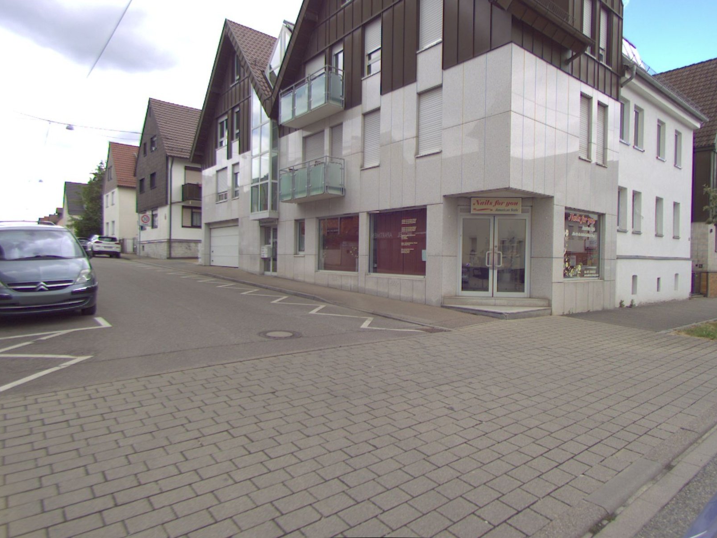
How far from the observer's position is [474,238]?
57.4 feet

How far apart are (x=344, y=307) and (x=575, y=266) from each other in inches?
256

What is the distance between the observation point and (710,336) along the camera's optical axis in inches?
346

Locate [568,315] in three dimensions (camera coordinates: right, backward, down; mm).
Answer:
(5259, -10902, 1121)

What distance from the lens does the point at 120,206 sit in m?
47.0

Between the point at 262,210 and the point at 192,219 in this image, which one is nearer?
the point at 262,210

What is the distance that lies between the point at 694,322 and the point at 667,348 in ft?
15.0

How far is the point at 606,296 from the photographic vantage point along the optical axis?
42.3ft

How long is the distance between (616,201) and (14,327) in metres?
15.0

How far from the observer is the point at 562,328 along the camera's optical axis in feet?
29.3

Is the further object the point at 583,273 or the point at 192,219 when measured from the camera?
the point at 192,219

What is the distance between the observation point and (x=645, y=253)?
14902 millimetres

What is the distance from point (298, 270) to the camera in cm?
1750

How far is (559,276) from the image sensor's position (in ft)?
37.1

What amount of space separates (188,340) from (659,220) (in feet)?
55.9

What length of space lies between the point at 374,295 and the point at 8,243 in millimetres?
8718

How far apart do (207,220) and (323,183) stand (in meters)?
13.1

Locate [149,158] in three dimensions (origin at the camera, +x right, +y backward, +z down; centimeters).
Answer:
(-1627, -3545, -828)

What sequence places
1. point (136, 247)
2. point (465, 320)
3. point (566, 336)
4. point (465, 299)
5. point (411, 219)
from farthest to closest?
point (136, 247), point (411, 219), point (465, 299), point (465, 320), point (566, 336)

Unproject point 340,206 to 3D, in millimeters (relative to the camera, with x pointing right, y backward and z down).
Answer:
(-596, -15190, -2042)

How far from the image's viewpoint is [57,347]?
6.47 m

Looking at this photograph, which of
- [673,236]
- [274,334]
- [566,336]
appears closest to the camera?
[274,334]

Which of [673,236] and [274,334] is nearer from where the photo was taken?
[274,334]
